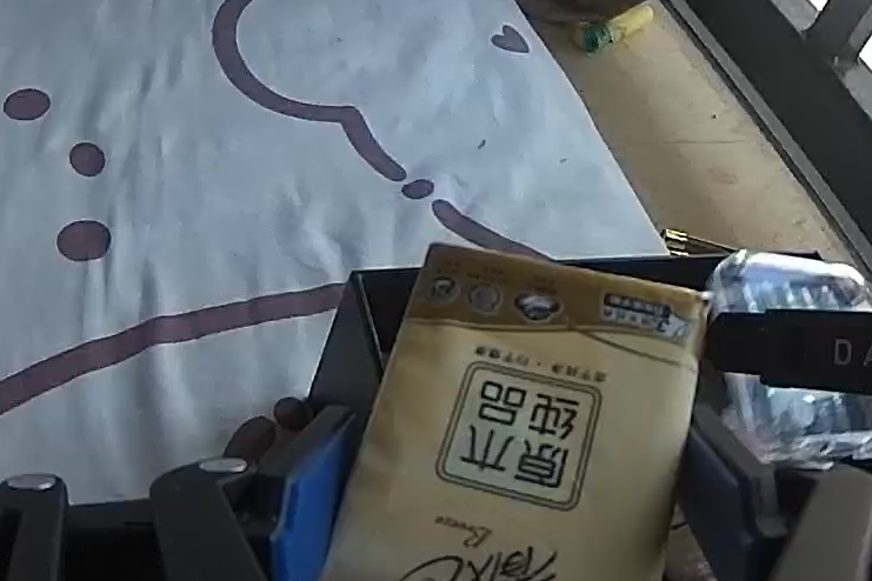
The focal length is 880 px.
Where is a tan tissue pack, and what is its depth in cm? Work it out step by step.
Location: (503, 523)
Endpoints: (364, 438), (672, 500)
Size in the image = √((672 - 364)² + (500 - 438)²) = 314 px
Actual size ≈ 4.8 cm
Depth = focal length × actual size / size in the image = 880 × 4.8 / 314 = 13.5 cm
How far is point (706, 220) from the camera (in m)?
0.523
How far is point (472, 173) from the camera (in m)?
0.399
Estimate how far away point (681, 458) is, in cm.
13.0
